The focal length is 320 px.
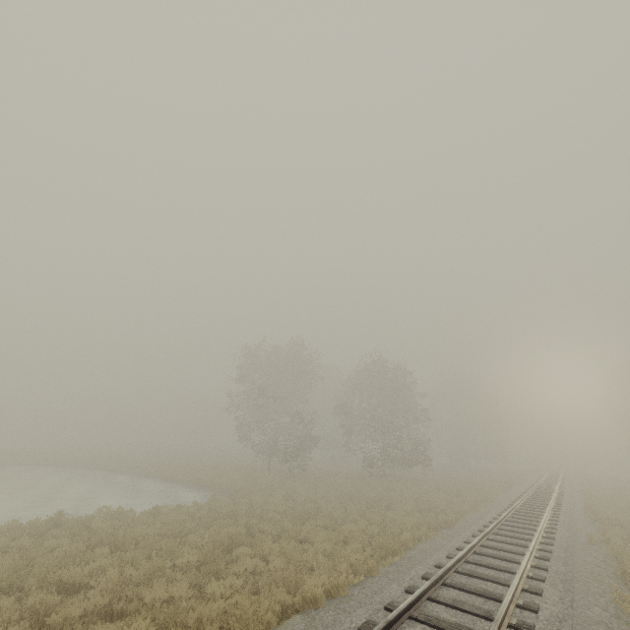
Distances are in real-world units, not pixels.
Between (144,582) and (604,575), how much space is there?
43.9 ft

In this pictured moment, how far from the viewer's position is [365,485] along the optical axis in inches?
1008

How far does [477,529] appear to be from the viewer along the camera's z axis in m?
13.3

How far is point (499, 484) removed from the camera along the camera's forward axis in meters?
30.2

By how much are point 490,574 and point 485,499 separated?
50.4ft

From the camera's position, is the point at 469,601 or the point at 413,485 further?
the point at 413,485

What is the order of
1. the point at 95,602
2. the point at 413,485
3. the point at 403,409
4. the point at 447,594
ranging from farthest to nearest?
the point at 403,409
the point at 413,485
the point at 447,594
the point at 95,602

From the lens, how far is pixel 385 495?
21406 millimetres

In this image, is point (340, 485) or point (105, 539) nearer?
point (105, 539)

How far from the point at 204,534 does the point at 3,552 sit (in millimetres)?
5986

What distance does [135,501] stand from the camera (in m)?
18.9

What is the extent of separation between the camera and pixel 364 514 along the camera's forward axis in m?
16.6

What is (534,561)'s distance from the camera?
32.1 ft

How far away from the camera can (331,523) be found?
13.8 meters

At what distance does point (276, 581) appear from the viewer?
27.7 feet

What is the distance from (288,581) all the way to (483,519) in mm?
11875

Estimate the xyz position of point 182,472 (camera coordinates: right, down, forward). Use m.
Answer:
(-12.00, 14.23, 28.55)

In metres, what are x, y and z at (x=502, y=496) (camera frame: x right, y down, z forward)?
(14.17, 13.72, 23.80)

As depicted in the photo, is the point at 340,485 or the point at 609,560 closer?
the point at 609,560

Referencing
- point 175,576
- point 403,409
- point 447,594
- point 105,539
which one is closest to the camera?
point 447,594

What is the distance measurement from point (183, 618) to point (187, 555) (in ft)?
9.53
